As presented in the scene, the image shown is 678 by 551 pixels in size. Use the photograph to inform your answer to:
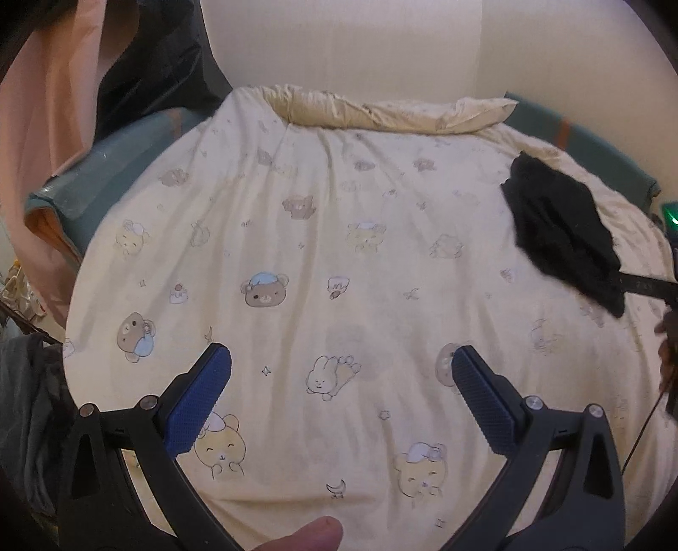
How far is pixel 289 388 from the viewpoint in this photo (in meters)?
0.225

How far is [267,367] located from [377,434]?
0.123m

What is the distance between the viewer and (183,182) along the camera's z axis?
1.216 ft

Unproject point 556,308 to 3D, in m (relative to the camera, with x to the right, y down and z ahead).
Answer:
(0.301, 0.052, 0.269)

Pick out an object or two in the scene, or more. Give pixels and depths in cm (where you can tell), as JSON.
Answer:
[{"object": "cream bear-print duvet", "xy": [322, 262], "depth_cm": 33.6}, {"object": "black pants", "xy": [559, 229], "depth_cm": 32.6}, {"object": "orange curtain", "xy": [51, 127]}]

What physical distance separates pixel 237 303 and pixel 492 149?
87.7cm

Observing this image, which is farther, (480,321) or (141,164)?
(141,164)

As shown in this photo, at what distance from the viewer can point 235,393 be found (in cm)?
21.6

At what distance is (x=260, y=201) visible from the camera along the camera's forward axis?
0.427 metres

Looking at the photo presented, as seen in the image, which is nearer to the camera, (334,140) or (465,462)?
(465,462)

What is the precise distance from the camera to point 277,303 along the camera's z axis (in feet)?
0.952

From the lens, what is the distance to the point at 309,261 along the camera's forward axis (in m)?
0.337

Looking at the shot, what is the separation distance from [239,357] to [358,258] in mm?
194

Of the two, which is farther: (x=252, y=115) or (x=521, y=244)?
(x=252, y=115)

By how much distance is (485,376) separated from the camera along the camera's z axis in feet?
0.259

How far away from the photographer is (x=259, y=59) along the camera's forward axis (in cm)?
96.6

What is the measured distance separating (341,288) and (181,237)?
0.241 meters

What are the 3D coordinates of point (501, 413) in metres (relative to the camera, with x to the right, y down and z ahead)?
(0.051, 0.045, 0.062)
